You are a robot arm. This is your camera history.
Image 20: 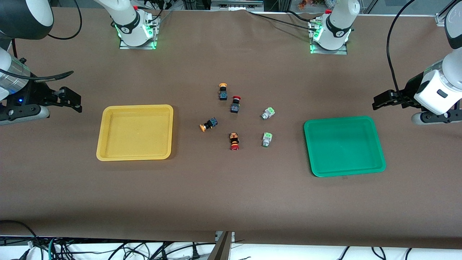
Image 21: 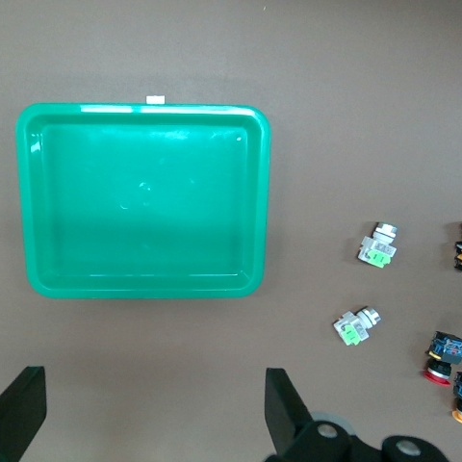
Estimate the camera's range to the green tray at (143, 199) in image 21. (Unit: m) 0.532 m
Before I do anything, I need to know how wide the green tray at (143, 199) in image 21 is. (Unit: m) 0.336 m
